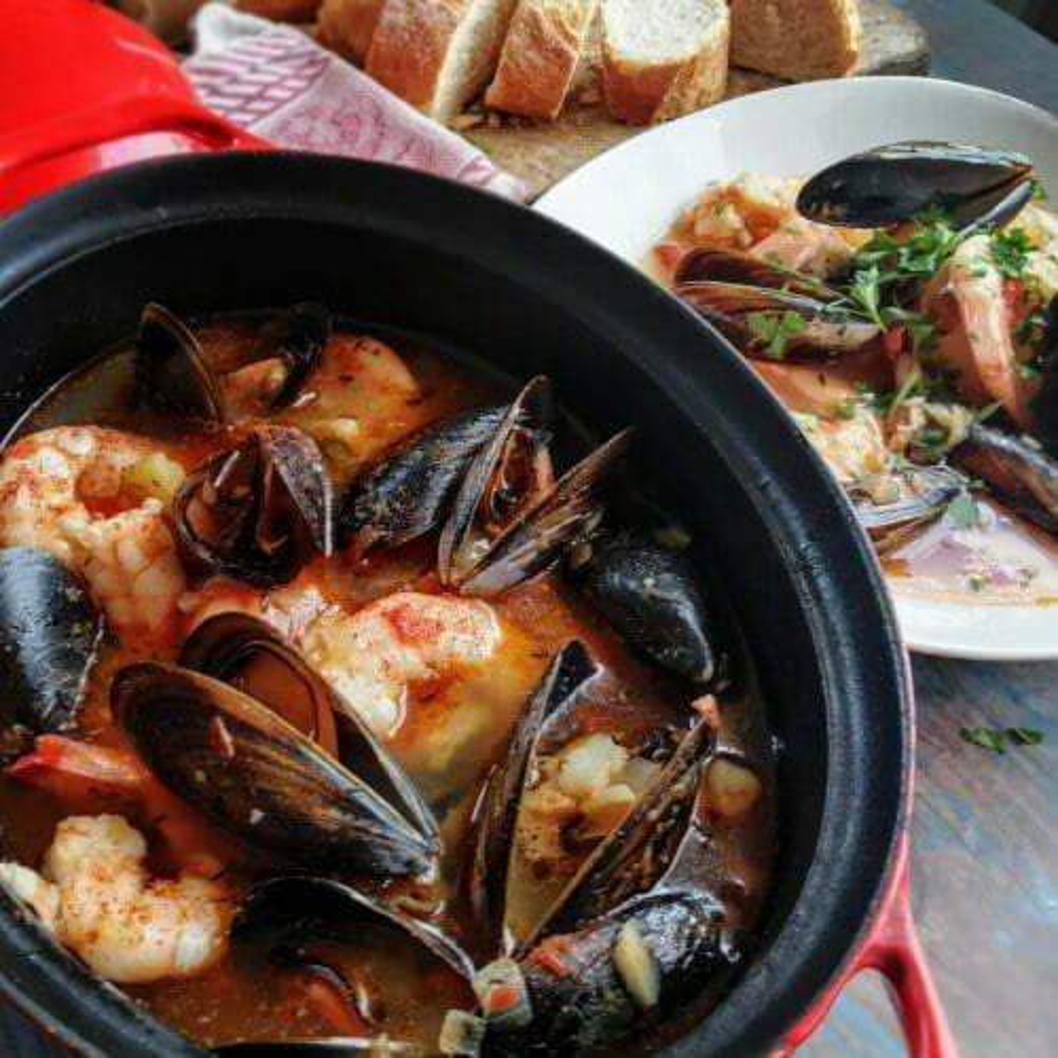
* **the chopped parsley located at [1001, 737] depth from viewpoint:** 47.3 centimetres
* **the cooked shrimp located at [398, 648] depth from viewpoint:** 39.7 centimetres
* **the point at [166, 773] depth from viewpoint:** 37.0 centimetres
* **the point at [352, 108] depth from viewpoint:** 59.4 centimetres
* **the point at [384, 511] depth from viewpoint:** 41.9 centimetres
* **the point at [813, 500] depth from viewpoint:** 39.5 centimetres
